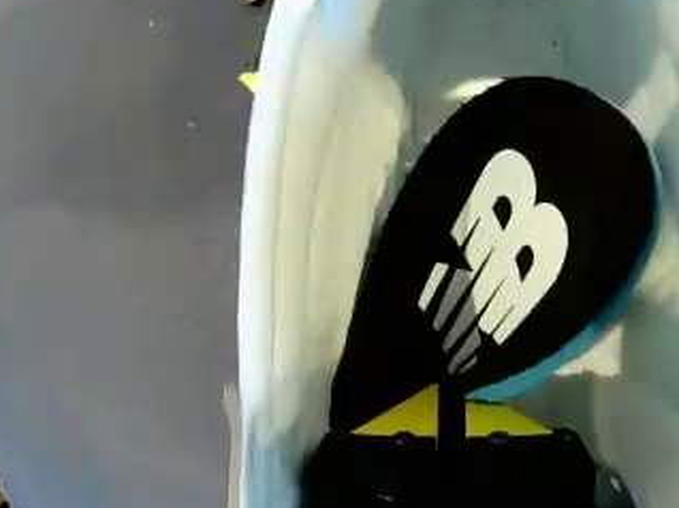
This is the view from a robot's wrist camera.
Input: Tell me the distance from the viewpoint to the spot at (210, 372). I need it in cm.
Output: That's 17.4 centimeters.
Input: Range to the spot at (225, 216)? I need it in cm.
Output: The spot at (225, 216) sits about 16.1 centimeters away.
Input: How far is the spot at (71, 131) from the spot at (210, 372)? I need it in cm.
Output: About 12.8 centimeters.
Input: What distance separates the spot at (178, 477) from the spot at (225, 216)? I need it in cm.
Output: It comes to 13.3 centimeters.
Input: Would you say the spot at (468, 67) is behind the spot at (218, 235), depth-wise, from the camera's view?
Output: no
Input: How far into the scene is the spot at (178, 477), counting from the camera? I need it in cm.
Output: About 19.4 centimeters from the camera.
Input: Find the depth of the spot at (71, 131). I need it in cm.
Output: Roughly 18.3 centimeters.
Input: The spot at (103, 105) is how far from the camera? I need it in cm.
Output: Approximately 17.5 centimeters.
